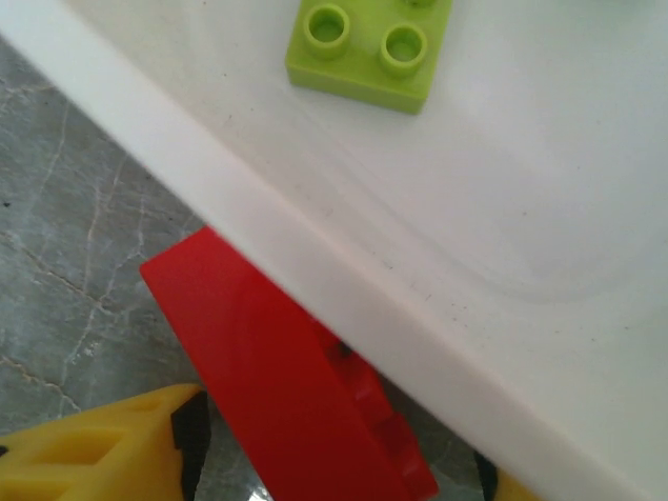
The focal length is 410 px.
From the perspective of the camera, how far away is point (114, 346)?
0.10 m

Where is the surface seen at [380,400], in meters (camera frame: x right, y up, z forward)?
(0.008, -0.026, 0.071)

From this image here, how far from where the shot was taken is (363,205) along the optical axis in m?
0.09

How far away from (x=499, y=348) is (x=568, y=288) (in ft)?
0.07

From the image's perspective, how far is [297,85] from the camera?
0.309 ft

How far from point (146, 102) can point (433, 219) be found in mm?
70

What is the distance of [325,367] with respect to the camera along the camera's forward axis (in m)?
0.07

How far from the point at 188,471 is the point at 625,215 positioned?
4.35 inches

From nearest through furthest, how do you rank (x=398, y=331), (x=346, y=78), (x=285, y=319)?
(x=398, y=331)
(x=285, y=319)
(x=346, y=78)

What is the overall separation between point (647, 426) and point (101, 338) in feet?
0.42

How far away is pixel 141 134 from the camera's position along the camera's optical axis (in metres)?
0.04

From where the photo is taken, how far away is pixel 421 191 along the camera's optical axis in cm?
9.5

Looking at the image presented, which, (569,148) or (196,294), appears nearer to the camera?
(196,294)

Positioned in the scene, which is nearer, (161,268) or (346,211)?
(161,268)

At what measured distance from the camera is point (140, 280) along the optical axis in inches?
3.88

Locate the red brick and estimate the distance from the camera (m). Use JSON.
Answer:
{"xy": [282, 379], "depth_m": 0.066}

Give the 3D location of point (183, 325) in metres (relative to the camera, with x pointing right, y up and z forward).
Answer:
(-0.024, -0.012, 0.067)

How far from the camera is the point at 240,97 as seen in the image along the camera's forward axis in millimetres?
93
